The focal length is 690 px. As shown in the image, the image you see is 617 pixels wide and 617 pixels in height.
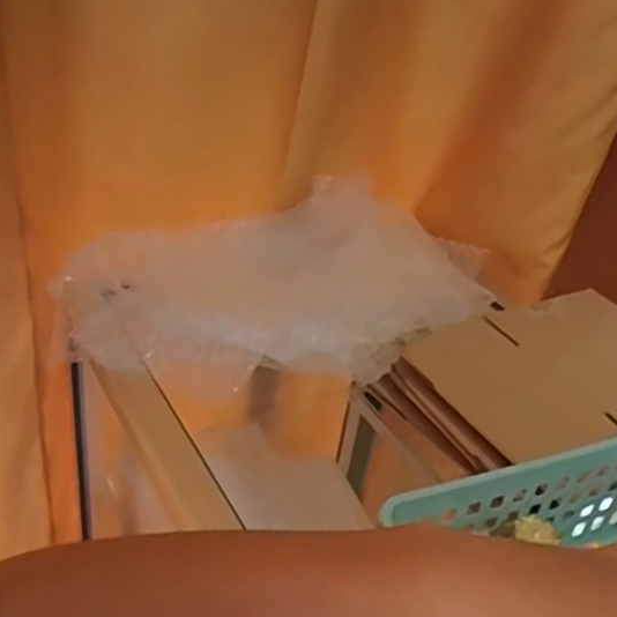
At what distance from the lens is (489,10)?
63.2cm

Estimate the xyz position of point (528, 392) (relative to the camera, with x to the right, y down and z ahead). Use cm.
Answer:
(14.9, 5.7, 48.2)

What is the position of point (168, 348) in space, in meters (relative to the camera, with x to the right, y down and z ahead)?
(-0.108, 0.031, 0.528)

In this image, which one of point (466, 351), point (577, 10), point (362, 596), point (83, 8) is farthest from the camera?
point (577, 10)

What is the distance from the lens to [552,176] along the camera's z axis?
2.138 ft

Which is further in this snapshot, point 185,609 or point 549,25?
point 549,25

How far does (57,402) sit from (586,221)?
0.528 meters

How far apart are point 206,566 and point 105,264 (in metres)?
0.364

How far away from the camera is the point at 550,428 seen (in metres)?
0.465

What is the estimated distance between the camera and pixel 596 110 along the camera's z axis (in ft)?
2.006

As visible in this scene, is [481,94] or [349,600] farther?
[481,94]

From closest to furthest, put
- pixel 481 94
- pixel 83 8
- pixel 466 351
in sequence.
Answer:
1. pixel 83 8
2. pixel 466 351
3. pixel 481 94

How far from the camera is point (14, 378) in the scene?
54.4cm

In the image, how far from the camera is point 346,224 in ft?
2.183

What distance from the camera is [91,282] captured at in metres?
0.580

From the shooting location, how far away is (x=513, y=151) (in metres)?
0.651

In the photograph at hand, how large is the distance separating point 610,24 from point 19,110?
46.7 cm

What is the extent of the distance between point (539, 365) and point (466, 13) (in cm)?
33.1

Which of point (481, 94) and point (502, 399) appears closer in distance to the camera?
point (502, 399)

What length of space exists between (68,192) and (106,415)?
0.788 ft

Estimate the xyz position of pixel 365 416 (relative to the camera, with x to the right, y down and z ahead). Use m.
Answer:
(0.073, 0.140, 0.908)

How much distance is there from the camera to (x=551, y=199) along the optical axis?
0.666 metres

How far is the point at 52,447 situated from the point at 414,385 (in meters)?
0.370
